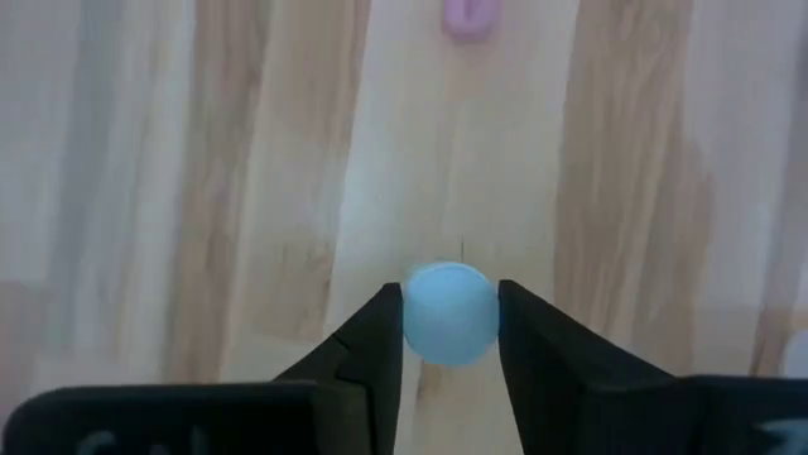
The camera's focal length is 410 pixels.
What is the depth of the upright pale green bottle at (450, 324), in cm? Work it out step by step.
True span ≈ 2.7 cm
Edges: (450, 262), (450, 365)
Span in the image = 365 - 262 = 103 px
Distance = focal length · true span / span in the image = 410 · 2.7 / 103 = 10.7 cm
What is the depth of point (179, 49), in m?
0.183
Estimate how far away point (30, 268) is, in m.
0.184
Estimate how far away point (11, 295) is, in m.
0.184
